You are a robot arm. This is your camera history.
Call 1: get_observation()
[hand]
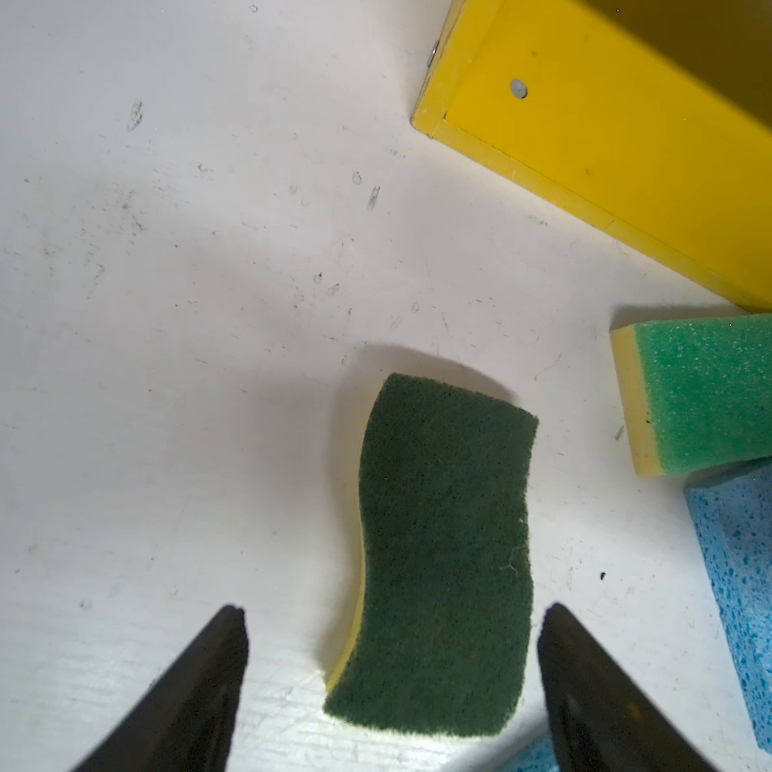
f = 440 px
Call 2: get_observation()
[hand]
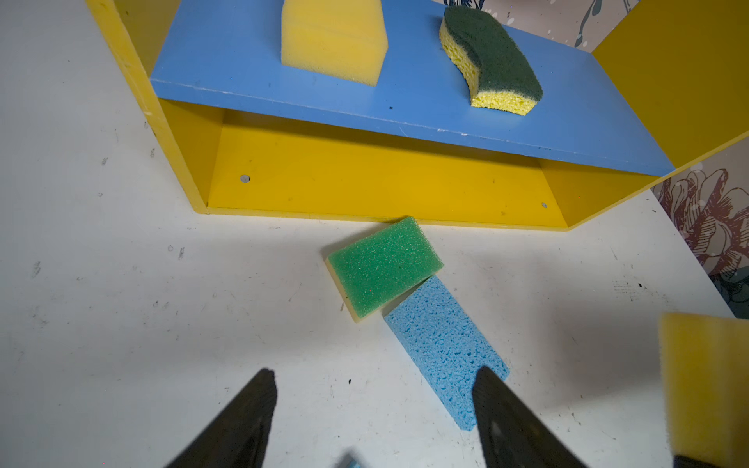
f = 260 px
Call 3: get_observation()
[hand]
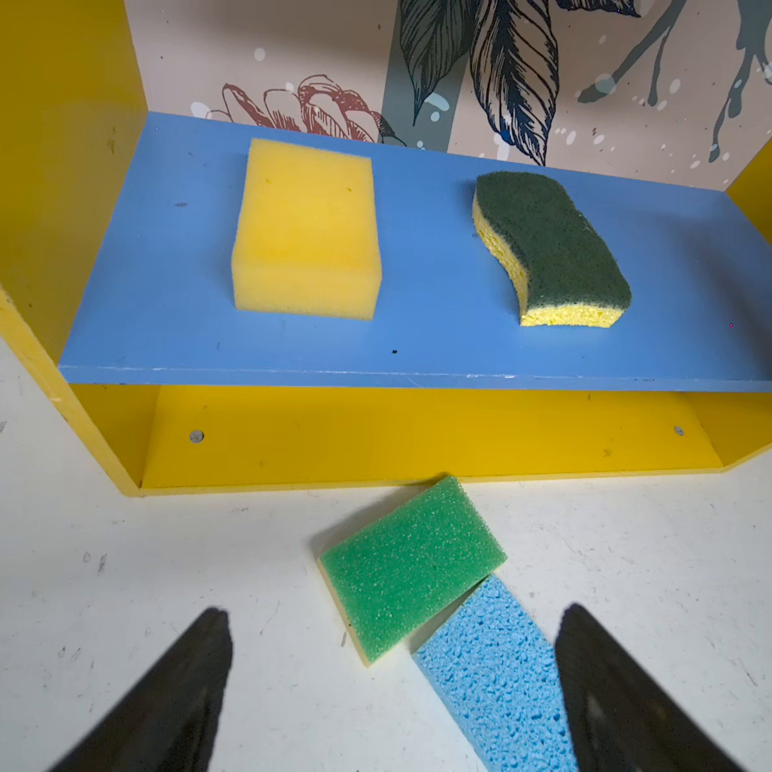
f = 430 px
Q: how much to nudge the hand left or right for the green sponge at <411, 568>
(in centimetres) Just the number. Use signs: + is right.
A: 1.7
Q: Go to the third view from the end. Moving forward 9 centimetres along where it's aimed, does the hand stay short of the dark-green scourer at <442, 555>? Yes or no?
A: No.
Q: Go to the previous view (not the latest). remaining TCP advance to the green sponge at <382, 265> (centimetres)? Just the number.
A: 17.1
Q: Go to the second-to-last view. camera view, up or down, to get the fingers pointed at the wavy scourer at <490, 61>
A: up
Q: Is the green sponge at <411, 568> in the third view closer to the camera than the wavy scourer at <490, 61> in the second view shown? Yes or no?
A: No.
